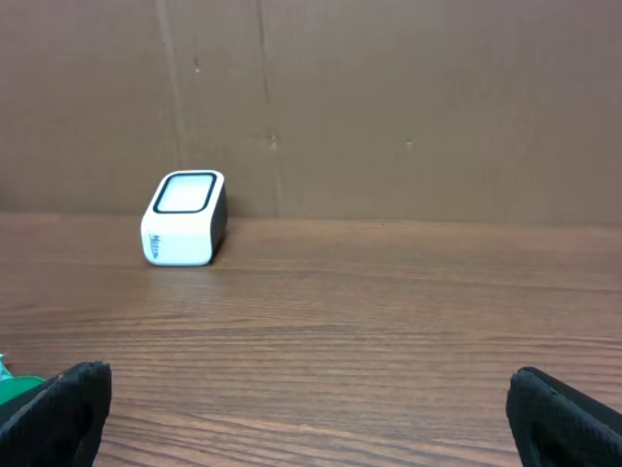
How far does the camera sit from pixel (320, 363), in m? 0.361
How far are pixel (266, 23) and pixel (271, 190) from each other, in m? 0.226
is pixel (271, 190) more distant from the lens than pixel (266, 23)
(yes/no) yes
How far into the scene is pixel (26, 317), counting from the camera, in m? 0.444
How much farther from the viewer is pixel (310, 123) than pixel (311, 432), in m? 0.284
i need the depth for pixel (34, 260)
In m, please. 0.567
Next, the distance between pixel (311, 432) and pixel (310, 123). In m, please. 0.409
